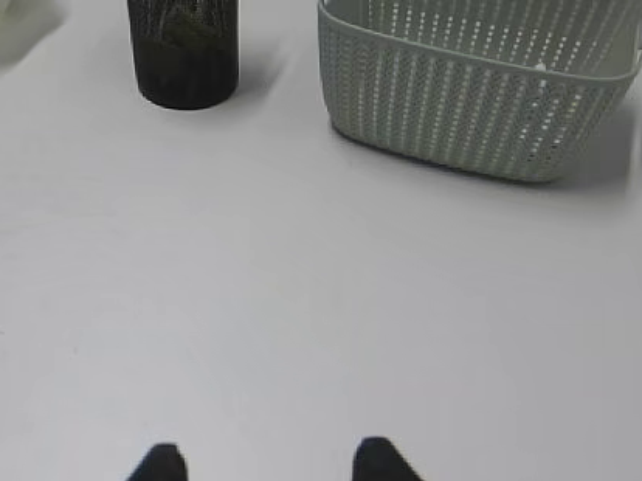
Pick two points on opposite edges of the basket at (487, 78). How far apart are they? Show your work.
Actual span ≈ 18.3 cm
Edges: (323, 92), (625, 92)
Span in pixels = 625 - 323 = 302 px
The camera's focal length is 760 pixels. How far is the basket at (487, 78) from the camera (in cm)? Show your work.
Distance from the camera = focal length * actual span / span in pixels = 760 * 18.3 / 302 = 46.1 cm
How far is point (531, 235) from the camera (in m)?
0.476
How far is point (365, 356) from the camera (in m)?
0.412
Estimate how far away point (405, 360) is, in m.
0.411
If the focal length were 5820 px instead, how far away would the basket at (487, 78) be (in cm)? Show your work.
Distance from the camera = focal length * actual span / span in pixels = 5820 * 18.3 / 302 = 352.7 cm
